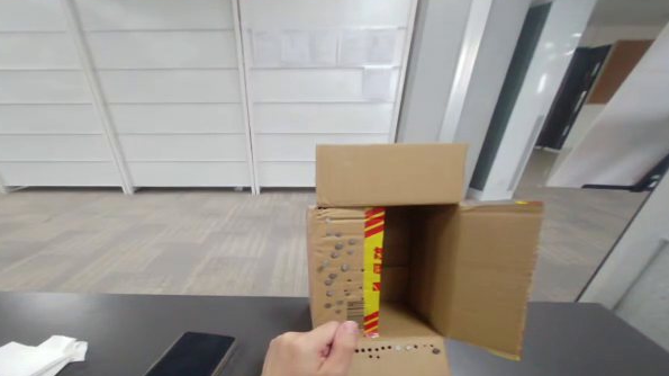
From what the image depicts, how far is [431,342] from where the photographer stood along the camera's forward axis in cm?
37.3

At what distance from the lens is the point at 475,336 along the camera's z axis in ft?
1.13

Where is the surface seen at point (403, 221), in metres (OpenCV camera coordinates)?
(0.101, 0.066, 0.540)

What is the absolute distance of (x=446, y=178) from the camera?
0.38 m

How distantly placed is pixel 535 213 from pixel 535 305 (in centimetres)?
38.7

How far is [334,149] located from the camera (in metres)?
0.38

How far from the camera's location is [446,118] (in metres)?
3.14

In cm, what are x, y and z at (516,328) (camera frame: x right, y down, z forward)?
(17.7, 17.7, 32.3)

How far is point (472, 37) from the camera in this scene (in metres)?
2.97

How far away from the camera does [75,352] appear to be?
357 millimetres

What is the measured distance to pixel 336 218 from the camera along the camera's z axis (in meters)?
0.37

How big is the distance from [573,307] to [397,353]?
0.37m

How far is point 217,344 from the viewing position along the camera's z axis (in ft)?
1.23

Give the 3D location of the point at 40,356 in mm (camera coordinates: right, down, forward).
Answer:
(-350, 255, 332)

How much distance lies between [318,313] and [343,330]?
0.09m
